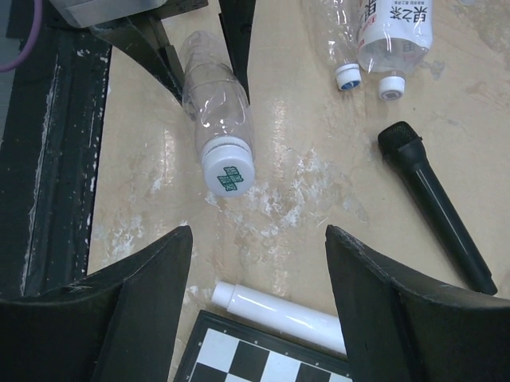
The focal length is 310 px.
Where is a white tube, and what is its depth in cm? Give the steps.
Pixel: (311, 325)
Endpoints: (277, 329), (287, 301)
Size in pixels = sqrt((287 - 277)^2 + (329 - 301)^2) = 30 px
Physical size ≈ 3.1 cm
Depth = focal length * physical size / size in pixels = 310 * 3.1 / 30 = 32.0 cm
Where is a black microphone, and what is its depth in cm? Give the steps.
Pixel: (402, 149)
Endpoints: (389, 127), (496, 290)
Size in pixels = sqrt((496 - 389)^2 + (290 - 127)^2) = 195 px
Physical size ≈ 23.1 cm
Depth = focal length * physical size / size in pixels = 310 * 23.1 / 195 = 36.7 cm
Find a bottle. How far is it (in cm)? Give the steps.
Pixel: (215, 101)
Endpoints: (187, 122), (248, 104)
Size in pixels = sqrt((248 - 187)^2 + (122 - 104)^2) = 64 px
Physical size ≈ 4.2 cm
Depth = focal length * physical size / size in pixels = 310 * 4.2 / 64 = 20.3 cm
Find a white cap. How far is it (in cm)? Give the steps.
Pixel: (227, 159)
Endpoints: (223, 136), (232, 196)
Size in pixels = sqrt((232 - 223)^2 + (196 - 136)^2) = 61 px
Physical size ≈ 3.5 cm
Depth = focal length * physical size / size in pixels = 310 * 3.5 / 61 = 17.8 cm
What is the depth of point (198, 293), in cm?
36.2
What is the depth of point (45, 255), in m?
0.352
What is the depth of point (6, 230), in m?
0.351
